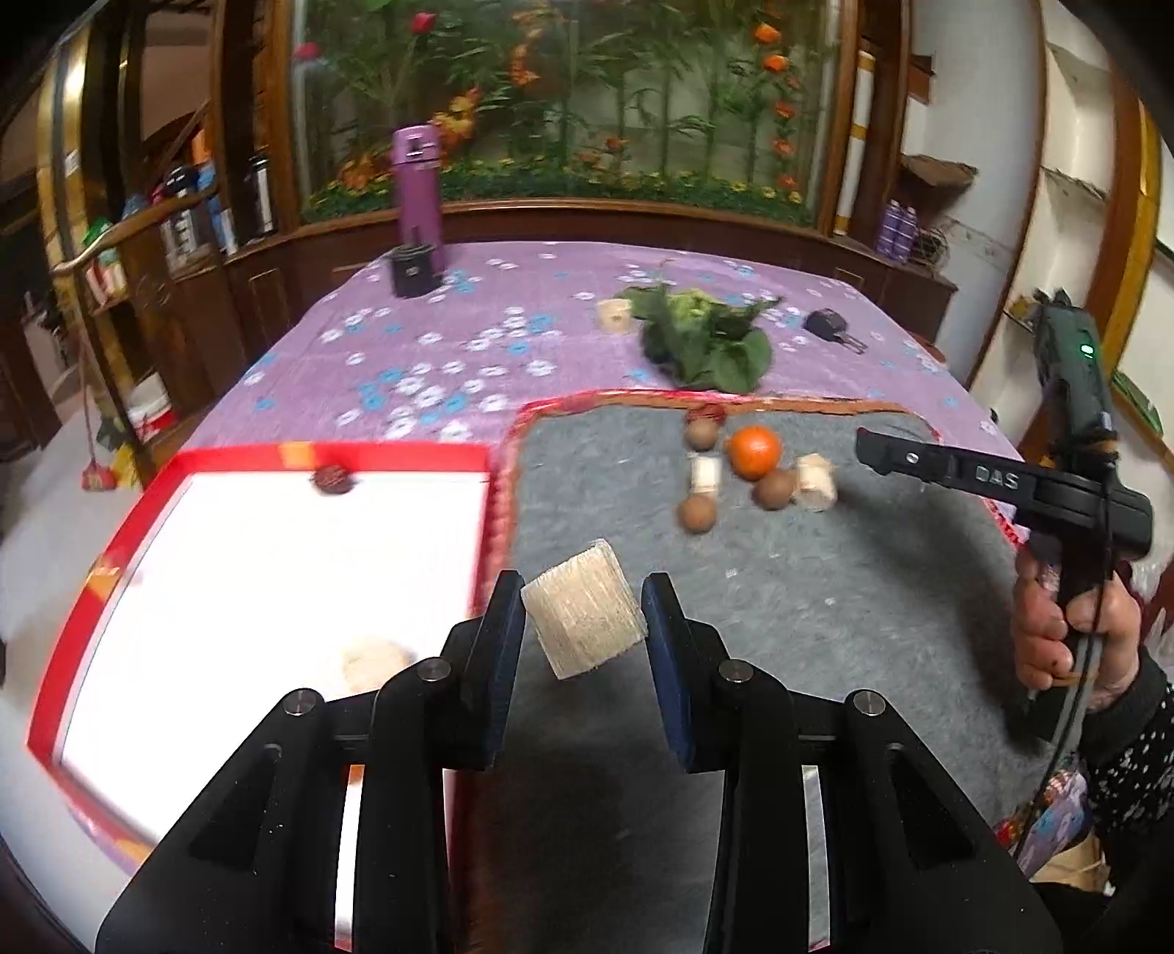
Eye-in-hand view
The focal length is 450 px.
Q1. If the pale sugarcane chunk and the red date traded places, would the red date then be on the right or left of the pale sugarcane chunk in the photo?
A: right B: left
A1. A

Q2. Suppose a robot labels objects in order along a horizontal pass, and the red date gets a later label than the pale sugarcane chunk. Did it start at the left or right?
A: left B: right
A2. B

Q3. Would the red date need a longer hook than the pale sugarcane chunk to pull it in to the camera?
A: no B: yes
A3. B

